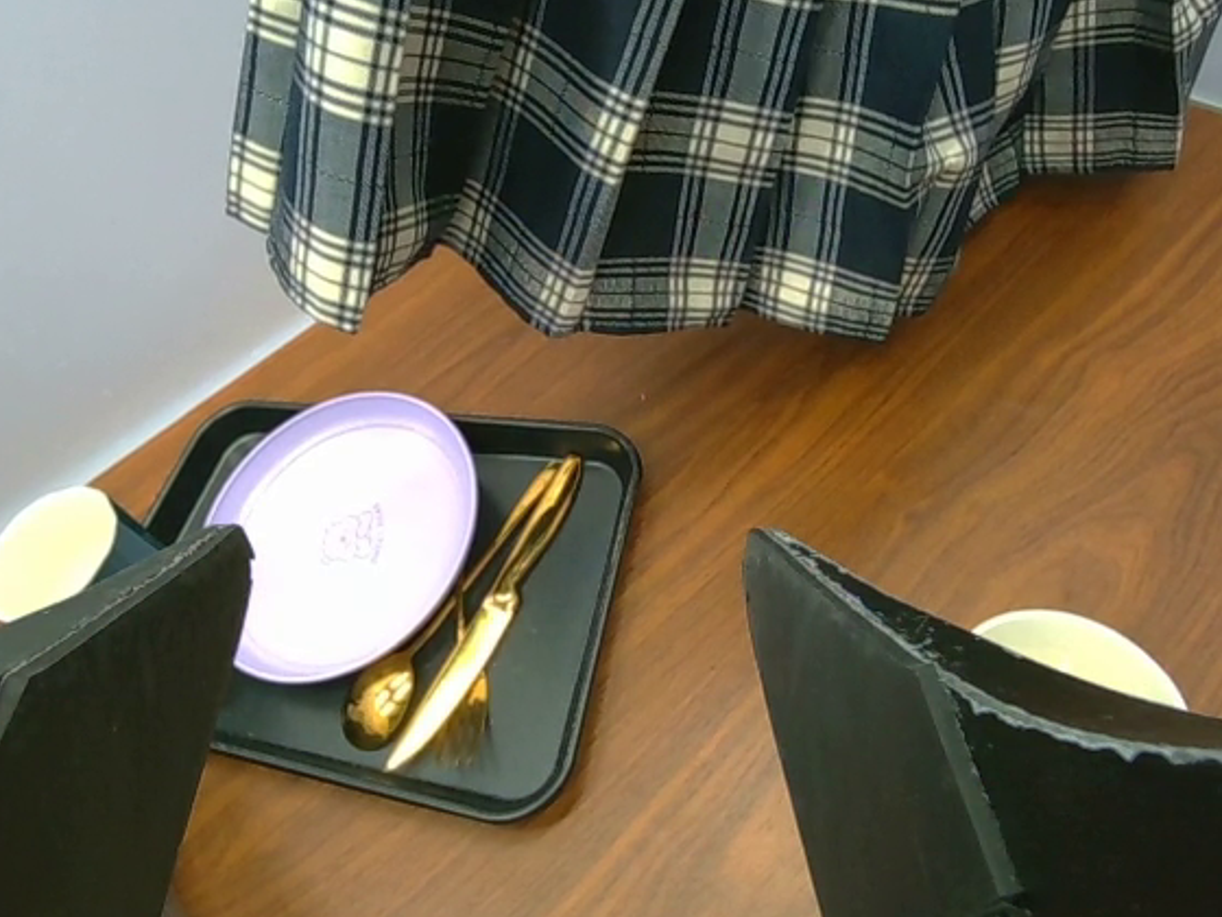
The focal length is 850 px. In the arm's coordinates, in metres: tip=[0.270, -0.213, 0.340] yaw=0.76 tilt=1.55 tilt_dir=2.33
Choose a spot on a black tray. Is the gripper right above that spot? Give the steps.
Black tray: pixel (282, 728)
Where the gripper would land: (708, 906)
Error right in the picture ≈ -0.231 m
Error up in the picture ≈ 0.102 m
Picture right, in the arm's axes = (cos(yaw), sin(yaw)) = (cos(0.76), sin(0.76)) = (0.725, 0.689)
Picture up, in the arm's axes = (-sin(yaw), cos(yaw)) = (-0.689, 0.725)
Move = error right · picture right + error up · picture up = -0.231 · (0.725, 0.689) + 0.102 · (-0.689, 0.725) = (-0.238, -0.085) m
Goal = tip + move = (0.270, -0.213) + (-0.238, -0.085) = (0.032, -0.298) m
Length of the move = √((-0.238)² + (-0.085)²) = 0.253 m
Lined up (within 0.02 m)? 0.253 ≥ 0.02, so no
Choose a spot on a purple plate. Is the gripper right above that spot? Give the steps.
Purple plate: pixel (356, 498)
Where the gripper would land: (708, 906)
Error right in the picture ≈ -0.197 m
Error up in the picture ≈ 0.247 m
Picture right, in the arm's axes = (cos(yaw), sin(yaw)) = (cos(0.76), sin(0.76)) = (0.725, 0.689)
Picture up, in the arm's axes = (-sin(yaw), cos(yaw)) = (-0.689, 0.725)
Move = error right · picture right + error up · picture up = -0.197 · (0.725, 0.689) + 0.247 · (-0.689, 0.725) = (-0.313, 0.043) m
Goal = tip + move = (0.270, -0.213) + (-0.313, 0.043) = (-0.043, -0.170) m
Length of the move = √((-0.313)² + 0.043²) = 0.316 m
Lined up (within 0.02 m)? 0.316 ≥ 0.02, so no
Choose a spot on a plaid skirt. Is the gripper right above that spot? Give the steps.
Plaid skirt: pixel (675, 101)
Where the gripper would land: (708, 906)
Error right in the picture ≈ 0.050 m (measured in the arm's xy plane; from this camera angle, the point appears left of the landing spot)
Error up in the picture ≈ 0.262 m
Picture right, in the arm's axes = (cos(yaw), sin(yaw)) = (cos(0.76), sin(0.76)) = (0.725, 0.689)
Picture up, in the arm's axes = (-sin(yaw), cos(yaw)) = (-0.689, 0.725)
Move = error right · picture right + error up · picture up = 0.050 · (0.725, 0.689) + 0.262 · (-0.689, 0.725) = (-0.144, 0.224) m
Goal = tip + move = (0.270, -0.213) + (-0.144, 0.224) = (0.126, 0.011) m
Length of the move = √((-0.144)² + 0.224²) = 0.266 m
Lined up (within 0.02 m)? 0.266 ≥ 0.02, so no
